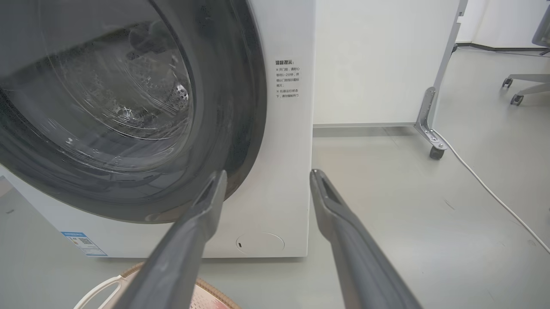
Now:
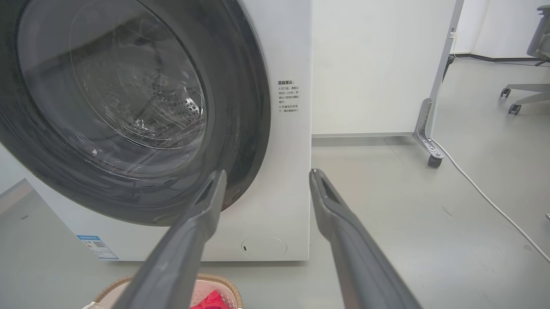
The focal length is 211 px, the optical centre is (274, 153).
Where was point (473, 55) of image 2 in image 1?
[474, 44]
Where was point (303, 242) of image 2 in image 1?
[301, 239]
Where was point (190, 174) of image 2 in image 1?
[177, 167]
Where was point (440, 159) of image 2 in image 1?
[442, 151]
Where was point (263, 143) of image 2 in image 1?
[258, 133]
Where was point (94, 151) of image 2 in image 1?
[69, 140]
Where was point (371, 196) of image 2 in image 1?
[372, 189]
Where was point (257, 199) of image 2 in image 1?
[252, 194]
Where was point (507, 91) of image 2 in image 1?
[509, 81]
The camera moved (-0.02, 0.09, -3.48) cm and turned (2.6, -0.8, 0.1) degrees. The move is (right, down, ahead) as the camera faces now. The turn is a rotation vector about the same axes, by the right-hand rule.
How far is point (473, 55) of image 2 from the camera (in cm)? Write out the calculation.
In image 1: (474, 44)
Lens distortion: too large to triangulate
Depth by eye ≈ 231.8 cm
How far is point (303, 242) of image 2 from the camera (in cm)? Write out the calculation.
In image 1: (301, 239)
Lens distortion: small
Without the rotation = (301, 239) rotated by (-2.6, 0.8, -0.1) degrees = (305, 251)
Disparity in y = 251 - 242 = 9 px, too small to triangulate
Depth by eye ≈ 45.8 cm
